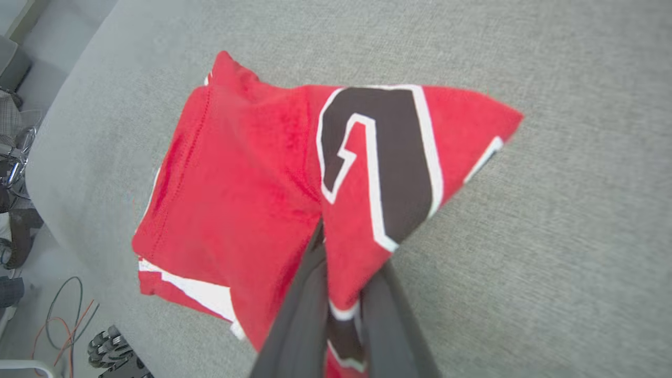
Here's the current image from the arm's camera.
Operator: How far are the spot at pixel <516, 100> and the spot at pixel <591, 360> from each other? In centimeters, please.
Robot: 13.6 cm
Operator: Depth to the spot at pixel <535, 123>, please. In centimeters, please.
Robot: 14.1 cm
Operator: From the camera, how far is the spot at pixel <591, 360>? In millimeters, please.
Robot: 109 mm
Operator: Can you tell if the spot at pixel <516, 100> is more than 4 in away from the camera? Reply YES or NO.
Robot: YES
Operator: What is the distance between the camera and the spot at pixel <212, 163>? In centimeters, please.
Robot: 20.1 cm
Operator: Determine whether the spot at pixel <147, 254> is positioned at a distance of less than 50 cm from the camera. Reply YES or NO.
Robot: YES
